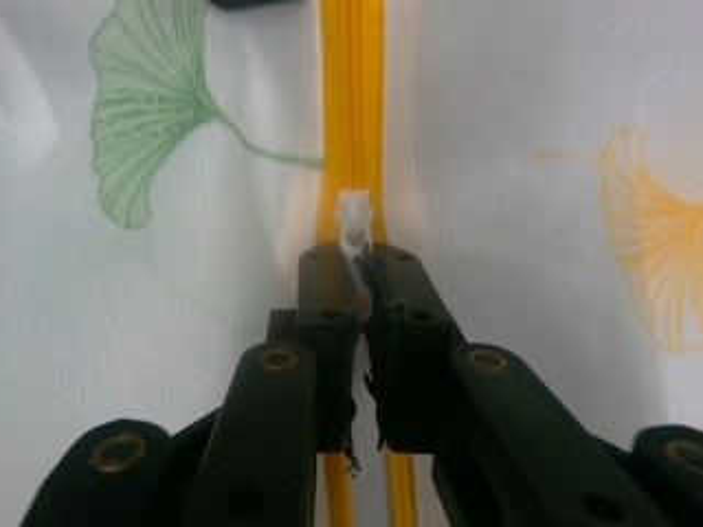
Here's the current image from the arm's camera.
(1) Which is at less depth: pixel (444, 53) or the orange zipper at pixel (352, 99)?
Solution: orange zipper at pixel (352, 99)
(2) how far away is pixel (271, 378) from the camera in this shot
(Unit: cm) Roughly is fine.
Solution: 6
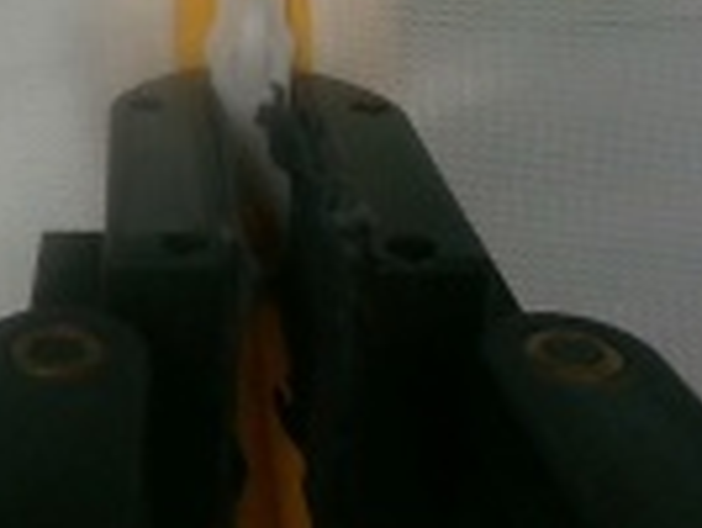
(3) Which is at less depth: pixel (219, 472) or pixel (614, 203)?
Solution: pixel (219, 472)
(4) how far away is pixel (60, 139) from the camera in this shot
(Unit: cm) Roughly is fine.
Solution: 11
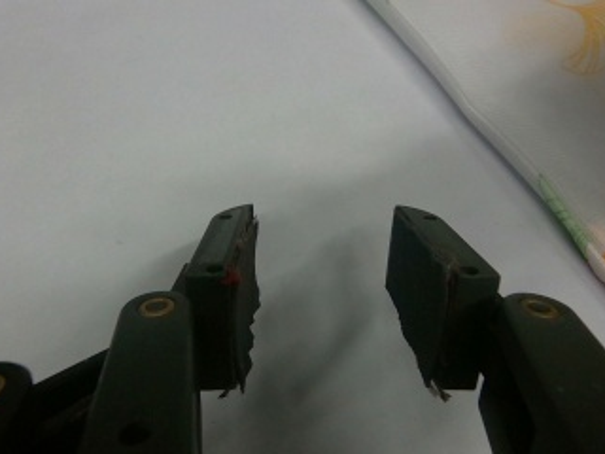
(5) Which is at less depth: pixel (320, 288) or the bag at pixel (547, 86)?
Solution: pixel (320, 288)
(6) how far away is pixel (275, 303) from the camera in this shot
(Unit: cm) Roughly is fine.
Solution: 12
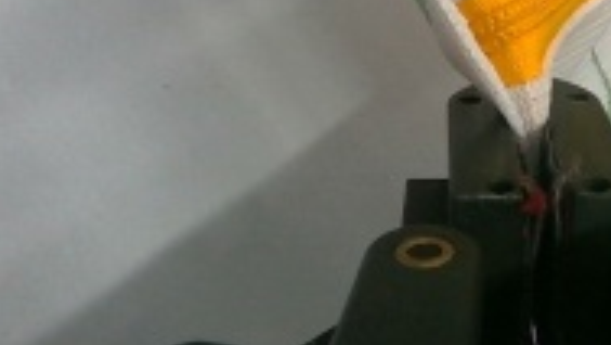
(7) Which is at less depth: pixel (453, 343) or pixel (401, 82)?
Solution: pixel (453, 343)
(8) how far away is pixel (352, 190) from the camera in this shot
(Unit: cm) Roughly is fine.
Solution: 12
